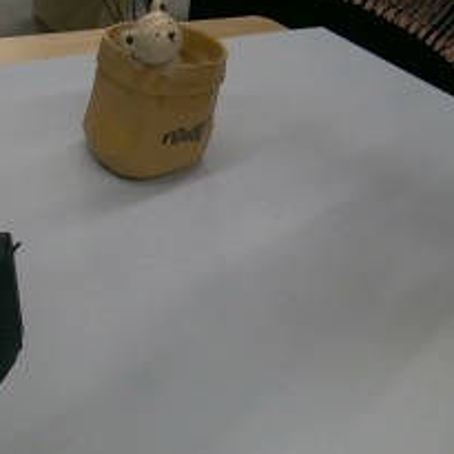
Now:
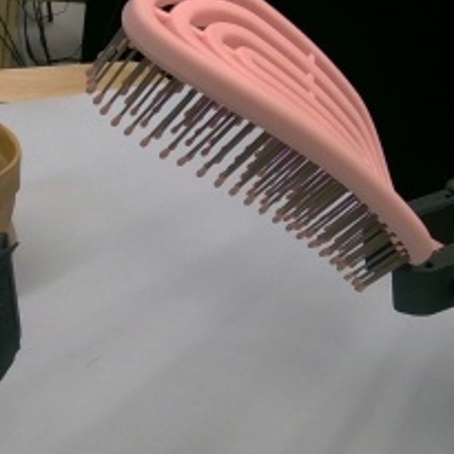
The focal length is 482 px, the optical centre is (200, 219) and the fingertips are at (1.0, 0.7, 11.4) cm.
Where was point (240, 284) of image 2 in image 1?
[392, 167]
